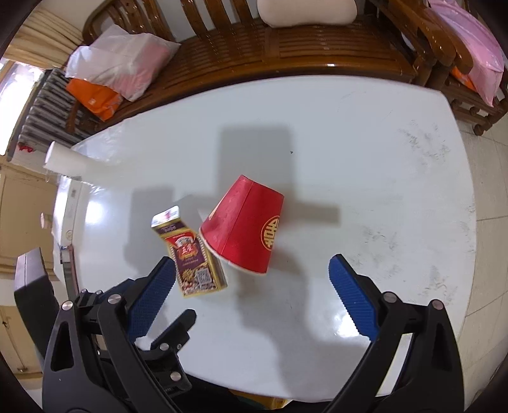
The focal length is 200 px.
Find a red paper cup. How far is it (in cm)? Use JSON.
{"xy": [238, 231], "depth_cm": 18.2}
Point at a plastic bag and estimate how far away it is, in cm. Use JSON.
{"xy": [124, 62], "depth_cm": 51.8}
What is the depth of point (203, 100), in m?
0.290
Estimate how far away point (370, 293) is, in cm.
7.2
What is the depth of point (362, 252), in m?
0.187
